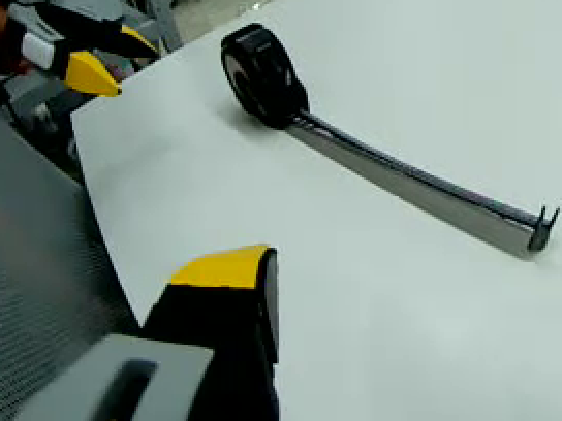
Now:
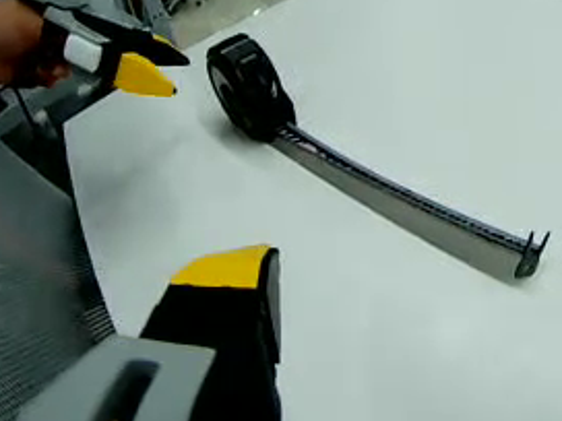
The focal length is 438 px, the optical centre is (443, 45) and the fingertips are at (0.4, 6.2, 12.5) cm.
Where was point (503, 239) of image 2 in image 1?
[515, 215]
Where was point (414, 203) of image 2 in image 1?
[426, 185]
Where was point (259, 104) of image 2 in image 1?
[272, 91]
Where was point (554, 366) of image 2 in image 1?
[556, 361]
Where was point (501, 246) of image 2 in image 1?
[513, 221]
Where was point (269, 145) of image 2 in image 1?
[283, 131]
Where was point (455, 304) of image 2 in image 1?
[461, 292]
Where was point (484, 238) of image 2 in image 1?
[496, 214]
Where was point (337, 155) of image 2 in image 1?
[351, 140]
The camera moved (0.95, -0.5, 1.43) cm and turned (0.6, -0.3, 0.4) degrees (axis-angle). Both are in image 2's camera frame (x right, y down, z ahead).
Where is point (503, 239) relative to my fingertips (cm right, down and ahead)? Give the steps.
Match in image 1: (515, 215)
Lens distortion: too large to triangulate
Estimated depth ≈ 20.9 cm
Right of the camera ≈ 3.1 cm
Down from the camera ≈ 10.1 cm
Offset = (right, down, depth) - fingertips = (3.1, 10.1, 20.9) - (0.4, 6.2, 12.5) = (2.7, 3.9, 8.4) cm
Would the fingertips close on that exact spot? no
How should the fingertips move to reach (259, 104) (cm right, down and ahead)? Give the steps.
Match in image 1: (272, 91)
Lens distortion: too large to triangulate
Estimated depth ≈ 34.0 cm
Right of the camera ≈ -15.3 cm
Down from the camera ≈ 4.9 cm
Offset = (right, down, depth) - fingertips = (-15.3, 4.9, 34.0) - (0.4, 6.2, 12.5) = (-15.7, -1.3, 21.5) cm
Would the fingertips close on that exact spot? no
